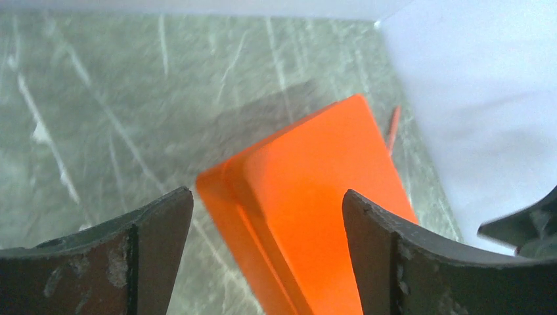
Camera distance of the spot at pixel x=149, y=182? Approx. 228 millimeters
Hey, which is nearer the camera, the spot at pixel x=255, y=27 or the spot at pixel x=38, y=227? The spot at pixel x=38, y=227
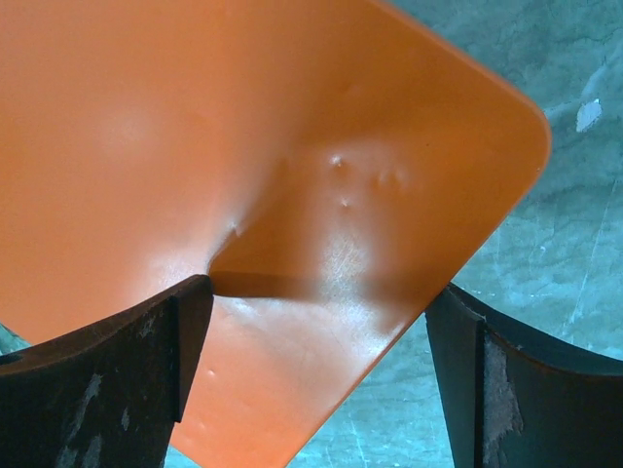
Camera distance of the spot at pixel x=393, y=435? Approx. 239 millimeters
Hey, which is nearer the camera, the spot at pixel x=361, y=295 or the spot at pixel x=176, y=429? The spot at pixel x=361, y=295
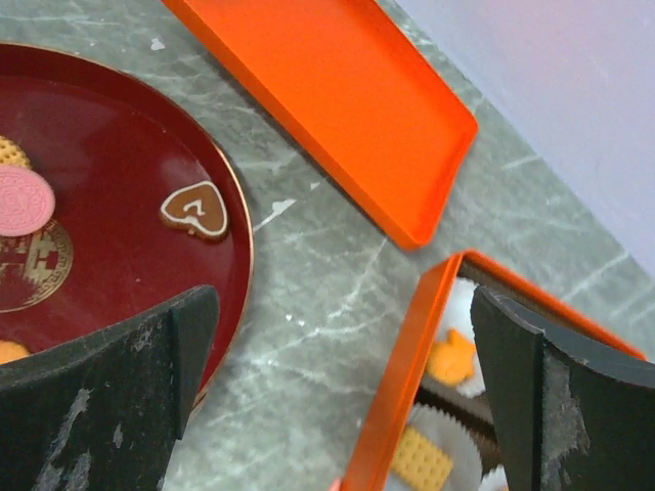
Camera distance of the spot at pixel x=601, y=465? Approx. 67 millimeters
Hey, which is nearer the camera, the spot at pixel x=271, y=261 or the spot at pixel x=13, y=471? The spot at pixel x=13, y=471
